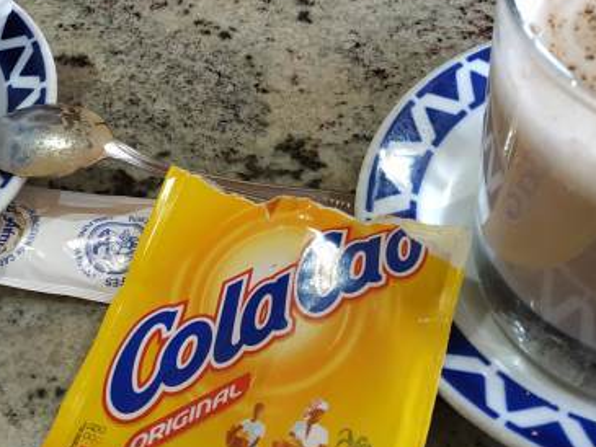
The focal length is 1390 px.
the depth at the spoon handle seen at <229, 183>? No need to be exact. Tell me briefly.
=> Depth: 35 cm.
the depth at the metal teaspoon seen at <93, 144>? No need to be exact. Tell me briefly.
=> 36 cm, roughly.
